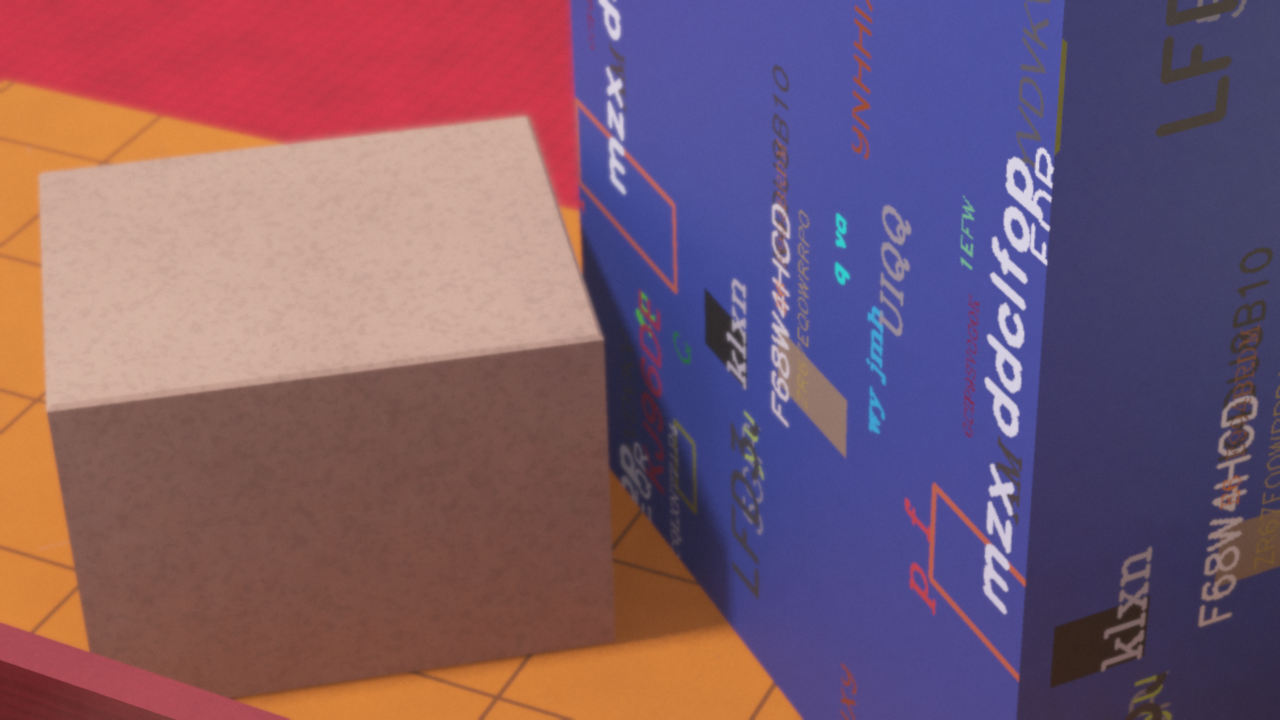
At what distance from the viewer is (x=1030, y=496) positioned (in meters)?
0.385

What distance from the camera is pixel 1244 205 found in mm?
373

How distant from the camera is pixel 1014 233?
0.369m

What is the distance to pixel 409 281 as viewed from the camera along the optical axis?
485mm

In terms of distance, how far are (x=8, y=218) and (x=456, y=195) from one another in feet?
0.559

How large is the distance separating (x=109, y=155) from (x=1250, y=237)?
354 millimetres

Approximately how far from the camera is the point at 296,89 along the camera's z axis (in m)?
2.299

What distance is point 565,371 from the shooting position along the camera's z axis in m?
0.472

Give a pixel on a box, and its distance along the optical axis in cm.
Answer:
(327, 409), 46.6 cm

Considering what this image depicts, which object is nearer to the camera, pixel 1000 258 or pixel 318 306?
pixel 1000 258

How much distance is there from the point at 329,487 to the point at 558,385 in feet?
0.141

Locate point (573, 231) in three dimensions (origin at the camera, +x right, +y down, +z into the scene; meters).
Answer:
(-0.015, -0.029, 0.627)

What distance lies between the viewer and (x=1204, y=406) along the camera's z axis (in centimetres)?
39.0

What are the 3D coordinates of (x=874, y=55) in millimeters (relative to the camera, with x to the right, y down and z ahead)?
(33, -43, 394)

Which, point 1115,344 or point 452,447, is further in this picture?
point 452,447

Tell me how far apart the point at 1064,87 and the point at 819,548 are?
0.132 metres

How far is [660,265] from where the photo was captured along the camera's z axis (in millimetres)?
495
